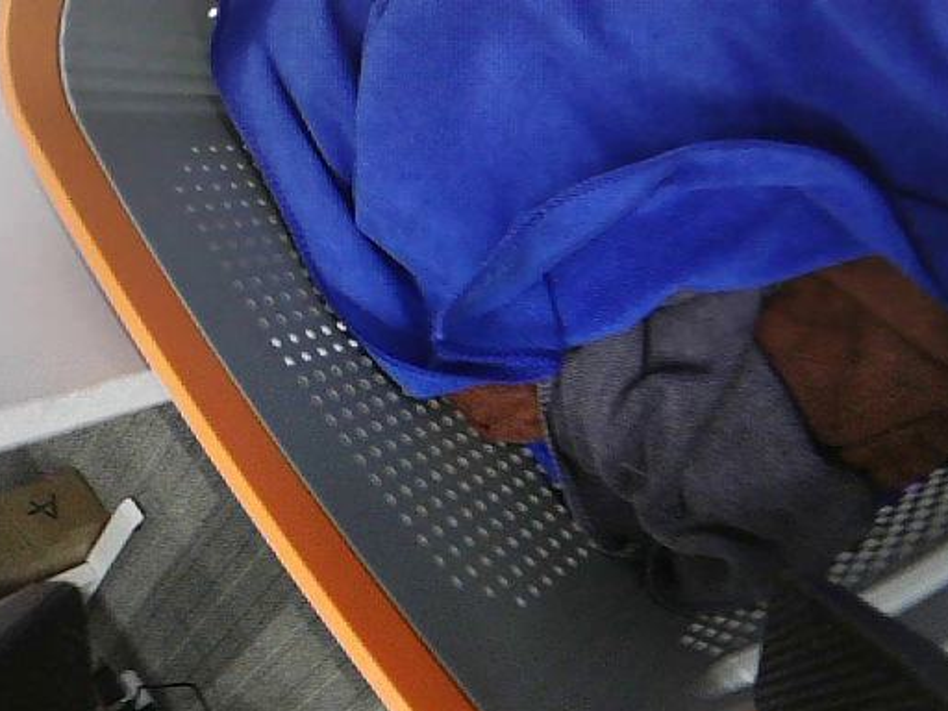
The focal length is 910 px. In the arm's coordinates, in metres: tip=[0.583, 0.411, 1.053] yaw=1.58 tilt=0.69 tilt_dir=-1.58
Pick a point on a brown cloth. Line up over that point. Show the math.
Brown cloth: at (891, 363)
Spot straight below the gripper: (913, 295)
Error right in the image ≈ -0.001 m
Error up in the image ≈ -0.024 m
Image right, in the arm's axes = (cos(yaw), sin(yaw)) = (cos(1.58), sin(1.58)) = (-0.009, 1.000)
Image up, in the arm's axes = (-sin(yaw), cos(yaw)) = (-1.000, -0.009)
Move = error right × image right + error up × image up = -0.001 × (-0.009, 1.000) + (-0.024) × (-1.000, -0.009) = (0.024, -0.001) m
Target = tip + move = (0.583, 0.411) + (0.024, -0.001) = (0.607, 0.410) m
Distance to move = √(0.024² + (-0.001)²) = 0.024 m
Already lined up (within 0.02 m)? 0.024 ≥ 0.02, so no
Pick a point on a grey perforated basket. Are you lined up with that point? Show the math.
Grey perforated basket: at (391, 500)
Spot straight below the gripper: (913, 295)
Error right in the image ≈ -0.152 m
Error up in the image ≈ -0.092 m
Image right, in the arm's axes = (cos(yaw), sin(yaw)) = (cos(1.58), sin(1.58)) = (-0.009, 1.000)
Image up, in the arm's axes = (-sin(yaw), cos(yaw)) = (-1.000, -0.009)
Move = error right × image right + error up × image up = -0.152 × (-0.009, 1.000) + (-0.092) × (-1.000, -0.009) = (0.093, -0.151) m
Target = tip + move = (0.583, 0.411) + (0.093, -0.151) = (0.676, 0.260) m
Distance to move = √(0.093² + (-0.151)²) = 0.177 m
Lined up (within 0.02 m)? 0.177 ≥ 0.02, so no
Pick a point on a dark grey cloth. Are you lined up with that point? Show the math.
Dark grey cloth: at (687, 447)
Spot straight below the gripper: (913, 295)
Error right in the image ≈ -0.061 m
Error up in the image ≈ -0.064 m
Image right, in the arm's axes = (cos(yaw), sin(yaw)) = (cos(1.58), sin(1.58)) = (-0.009, 1.000)
Image up, in the arm's axes = (-sin(yaw), cos(yaw)) = (-1.000, -0.009)
Move = error right × image right + error up × image up = -0.061 × (-0.009, 1.000) + (-0.064) × (-1.000, -0.009) = (0.065, -0.060) m
Target = tip + move = (0.583, 0.411) + (0.065, -0.060) = (0.648, 0.351) m
Distance to move = √(0.065² + (-0.060)²) = 0.088 m
Lined up (within 0.02 m)? 0.088 ≥ 0.02, so no
